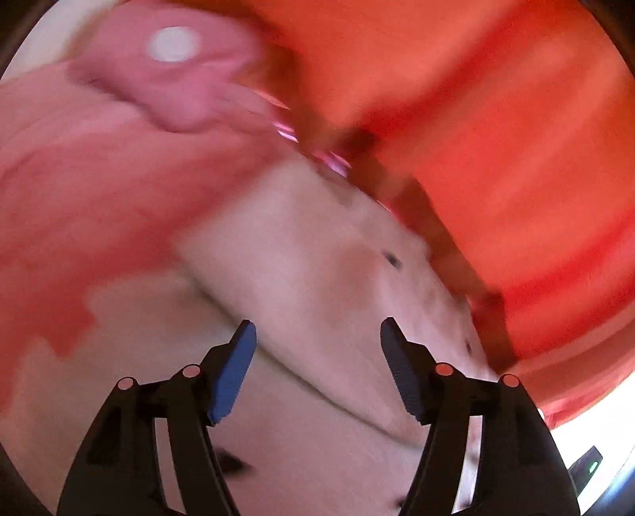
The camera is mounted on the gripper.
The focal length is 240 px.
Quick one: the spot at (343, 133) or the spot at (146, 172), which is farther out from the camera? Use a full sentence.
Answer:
Checking the spot at (146, 172) against the spot at (343, 133), the farther from the camera turns out to be the spot at (343, 133).
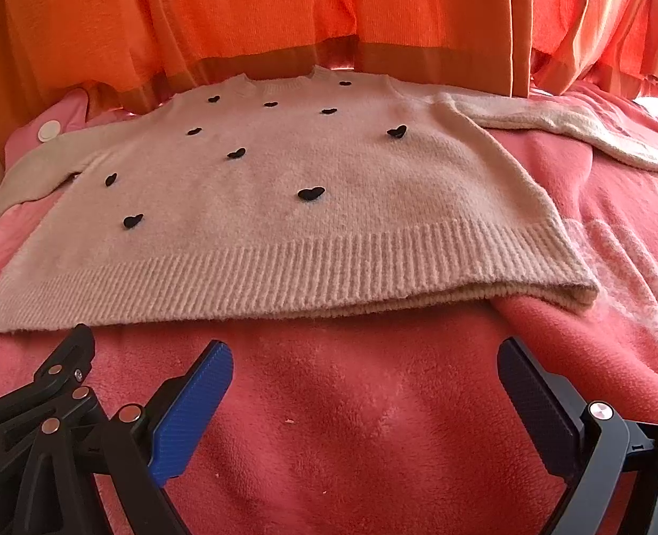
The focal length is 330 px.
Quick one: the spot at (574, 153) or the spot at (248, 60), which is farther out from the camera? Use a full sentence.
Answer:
Checking the spot at (248, 60) against the spot at (574, 153), the farther from the camera turns out to be the spot at (248, 60).
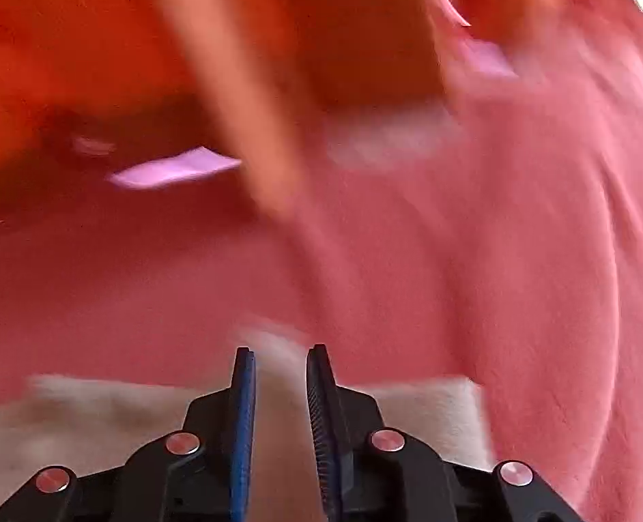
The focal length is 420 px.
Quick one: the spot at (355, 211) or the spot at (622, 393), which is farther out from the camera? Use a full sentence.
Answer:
Checking the spot at (622, 393) against the spot at (355, 211), the farther from the camera turns out to be the spot at (355, 211).
